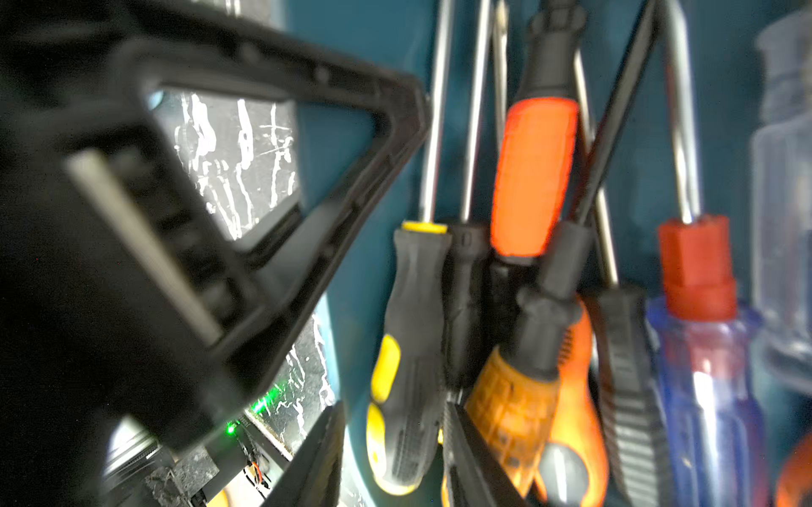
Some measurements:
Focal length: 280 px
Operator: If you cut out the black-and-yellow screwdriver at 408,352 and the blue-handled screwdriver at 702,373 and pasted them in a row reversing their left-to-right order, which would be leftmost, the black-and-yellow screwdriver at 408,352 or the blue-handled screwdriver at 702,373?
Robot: The blue-handled screwdriver.
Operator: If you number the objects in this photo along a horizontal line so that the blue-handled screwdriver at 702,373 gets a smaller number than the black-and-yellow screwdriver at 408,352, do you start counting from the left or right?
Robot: Right.
